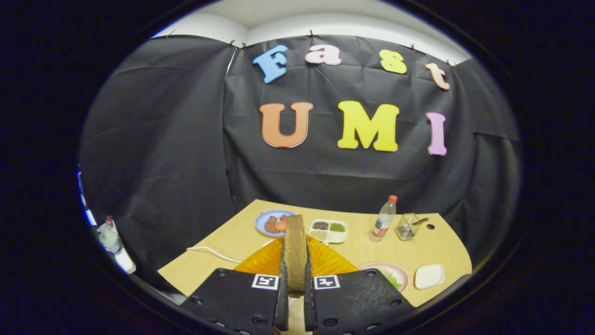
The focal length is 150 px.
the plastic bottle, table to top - 21.4 cm
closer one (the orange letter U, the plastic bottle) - the plastic bottle
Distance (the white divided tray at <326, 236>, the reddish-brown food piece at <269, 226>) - 24.6 cm
